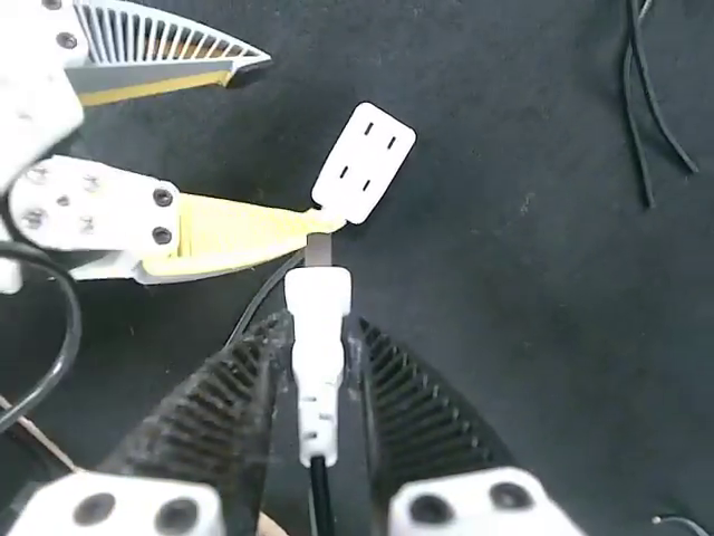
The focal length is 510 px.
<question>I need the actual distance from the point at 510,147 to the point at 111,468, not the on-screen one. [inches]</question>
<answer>It's about 8.9 inches.</answer>
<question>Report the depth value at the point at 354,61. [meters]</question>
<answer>Looks like 0.238 meters.</answer>
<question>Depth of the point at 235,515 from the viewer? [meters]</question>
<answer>Looks like 0.081 meters.</answer>
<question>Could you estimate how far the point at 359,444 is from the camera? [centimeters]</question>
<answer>28.4 centimeters, roughly.</answer>
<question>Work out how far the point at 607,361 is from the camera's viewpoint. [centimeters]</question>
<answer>Roughly 28.1 centimeters from the viewpoint.</answer>
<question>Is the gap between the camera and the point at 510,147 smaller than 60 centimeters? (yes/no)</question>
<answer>Yes.</answer>
